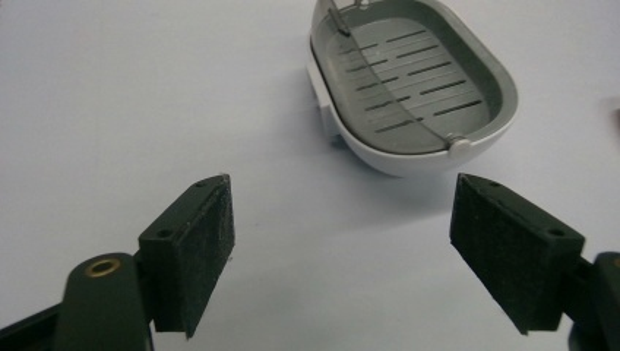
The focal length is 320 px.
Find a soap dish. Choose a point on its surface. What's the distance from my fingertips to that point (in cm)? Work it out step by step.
Where the fingertips would meet: pixel (338, 193), depth: about 11.2 cm
Soap dish: pixel (414, 81), depth: about 17.6 cm
Forward = object depth - fingertip depth = 17.6 - 11.2 = 6.4 cm
Right of the fingertips: about 4.8 cm
Down from the fingertips: about -5.9 cm
Straight-line distance = sqrt(forward^2 + right^2 + down^2) = sqrt(6.4^2 + 4.8^2 + (-5.9)^2) = 9.9 cm
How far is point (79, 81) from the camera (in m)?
0.199
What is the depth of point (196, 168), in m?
0.169
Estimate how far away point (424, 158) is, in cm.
13.4
